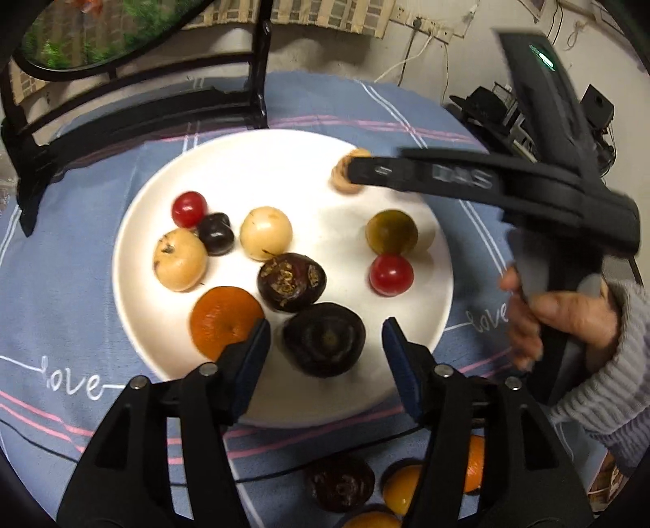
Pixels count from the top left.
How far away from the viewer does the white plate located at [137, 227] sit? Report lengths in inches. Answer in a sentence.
The white plate located at [137, 227] has a depth from the camera of 5.9in.
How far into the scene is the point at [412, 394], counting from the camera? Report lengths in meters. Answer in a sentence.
Measured from the camera, the point at [412, 394] is 0.071m away.
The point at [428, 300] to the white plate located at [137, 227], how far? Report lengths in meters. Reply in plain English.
Straight-line distance, the point at [428, 300] to the white plate located at [137, 227]: 0.225m.
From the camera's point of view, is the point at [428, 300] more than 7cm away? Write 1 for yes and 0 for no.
1
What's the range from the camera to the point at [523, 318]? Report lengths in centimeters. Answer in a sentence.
From the viewpoint of this photo, the point at [523, 318] is 10.9cm away.
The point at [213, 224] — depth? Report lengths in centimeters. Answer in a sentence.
From where the picture was taken, the point at [213, 224] is about 16.3cm away.
